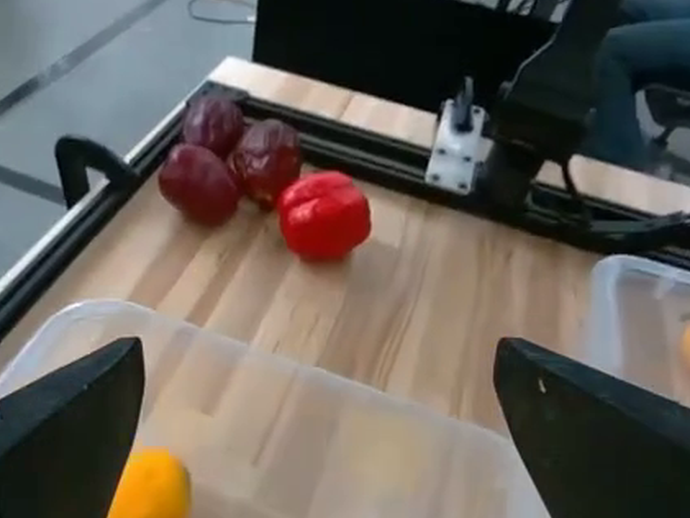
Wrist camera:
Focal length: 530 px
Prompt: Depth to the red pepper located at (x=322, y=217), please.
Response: Somewhere near 0.48m.

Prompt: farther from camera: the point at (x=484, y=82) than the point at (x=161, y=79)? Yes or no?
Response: No

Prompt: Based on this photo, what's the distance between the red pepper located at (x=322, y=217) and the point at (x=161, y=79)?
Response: About 2.24m.

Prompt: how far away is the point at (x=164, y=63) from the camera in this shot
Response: Roughly 2.50m from the viewpoint.

